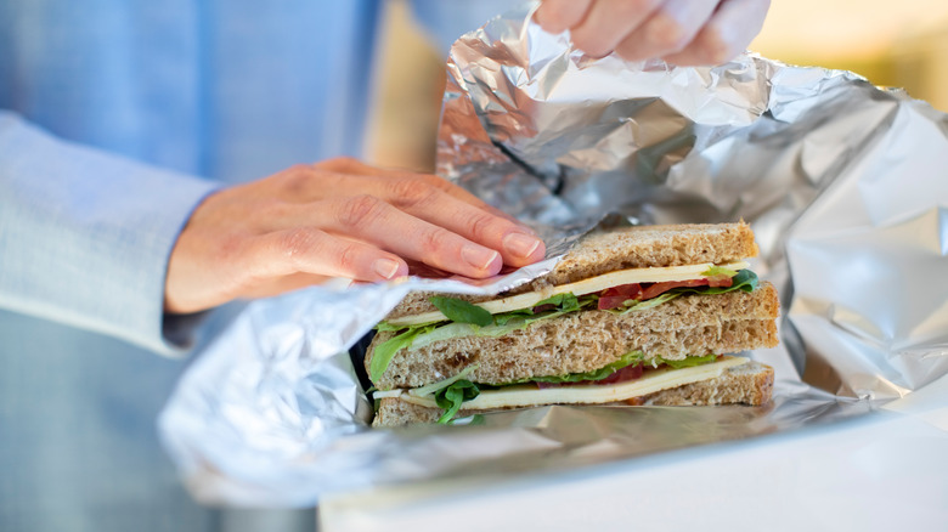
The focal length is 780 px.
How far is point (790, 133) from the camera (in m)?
0.273
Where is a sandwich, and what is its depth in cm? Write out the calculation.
Location: (588, 330)
Endpoints: (370, 371), (774, 298)
Span in pixels = √((774 - 370)² + (371 - 298)²) = 411 px
True span ≈ 12.4 cm
Depth = focal length × true span / span in pixels = 780 × 12.4 / 411 = 23.5 cm
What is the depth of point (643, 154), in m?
0.279
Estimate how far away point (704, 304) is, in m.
0.242
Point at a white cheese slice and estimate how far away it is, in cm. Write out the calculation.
Location: (581, 392)
Endpoints: (373, 396), (745, 360)
Span in pixels = √((745 - 373)² + (396 - 360)²) = 374 px
True span ≈ 11.3 cm
Depth = focal length × true span / span in pixels = 780 × 11.3 / 374 = 23.6 cm
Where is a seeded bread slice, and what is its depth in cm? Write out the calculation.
Location: (592, 340)
Endpoints: (366, 366), (778, 311)
Span in pixels = √((778 - 366)² + (366 - 311)²) = 416 px
True span ≈ 12.6 cm
Depth = focal length × true span / span in pixels = 780 × 12.6 / 416 = 23.6 cm
